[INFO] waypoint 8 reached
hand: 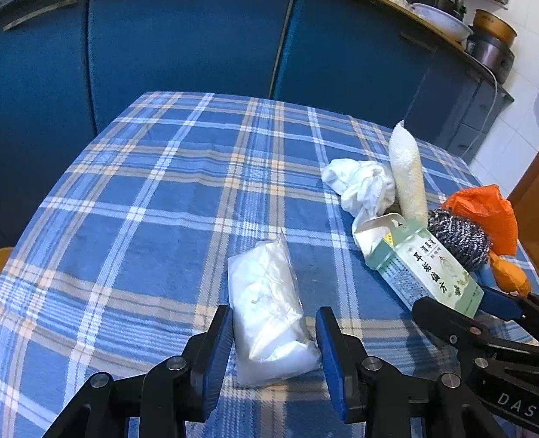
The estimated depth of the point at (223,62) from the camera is 45.2 centimetres.
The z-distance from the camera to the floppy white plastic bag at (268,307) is 11.0 centimetres.
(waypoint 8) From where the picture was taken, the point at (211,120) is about 29.5 centimetres away.
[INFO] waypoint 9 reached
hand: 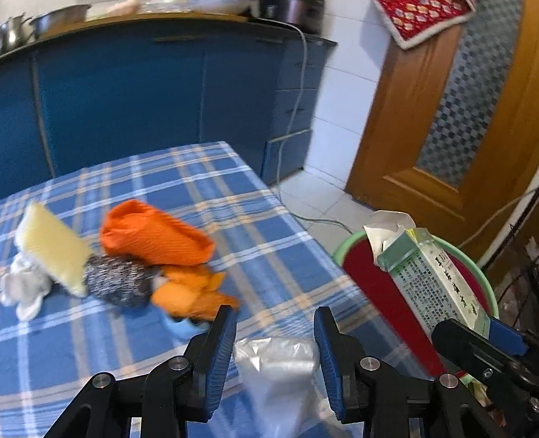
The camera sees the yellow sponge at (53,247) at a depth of 16.8 centimetres.
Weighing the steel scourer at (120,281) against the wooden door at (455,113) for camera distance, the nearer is the steel scourer.
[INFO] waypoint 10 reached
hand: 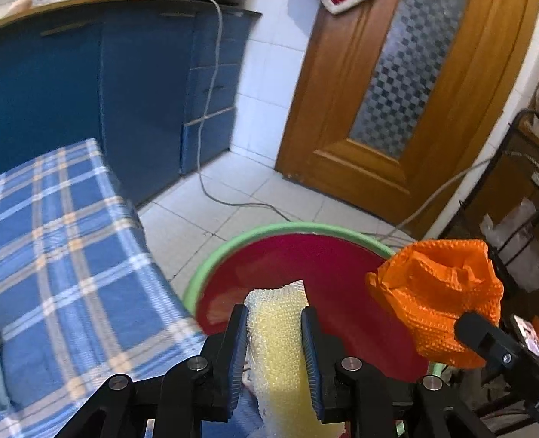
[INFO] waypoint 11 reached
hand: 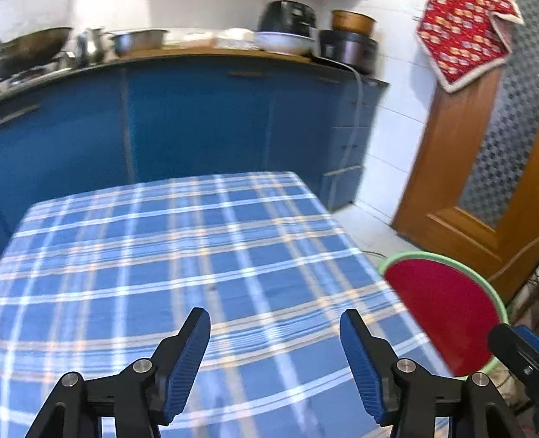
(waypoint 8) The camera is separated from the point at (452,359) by 12.9 centimetres.
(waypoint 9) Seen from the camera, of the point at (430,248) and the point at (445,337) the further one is the point at (430,248).
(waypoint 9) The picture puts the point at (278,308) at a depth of 20.8 centimetres.
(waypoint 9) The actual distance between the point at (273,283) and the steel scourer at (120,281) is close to 12.8 centimetres.
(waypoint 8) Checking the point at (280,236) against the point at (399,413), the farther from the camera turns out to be the point at (280,236).
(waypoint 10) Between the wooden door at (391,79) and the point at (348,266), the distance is 93.8 centimetres.
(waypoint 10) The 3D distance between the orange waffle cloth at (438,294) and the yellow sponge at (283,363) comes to 8.7 centimetres.
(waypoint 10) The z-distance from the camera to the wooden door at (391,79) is 88.4 centimetres.
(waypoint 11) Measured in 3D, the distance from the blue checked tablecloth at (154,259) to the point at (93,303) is 9.7 centimetres.
